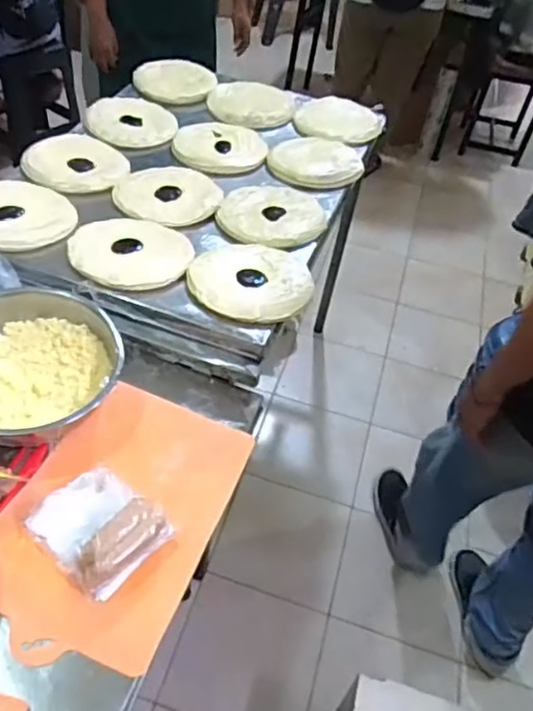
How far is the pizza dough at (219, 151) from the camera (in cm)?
129.9
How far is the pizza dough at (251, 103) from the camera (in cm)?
141.9
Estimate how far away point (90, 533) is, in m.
0.708
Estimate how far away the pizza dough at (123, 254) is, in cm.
101.4
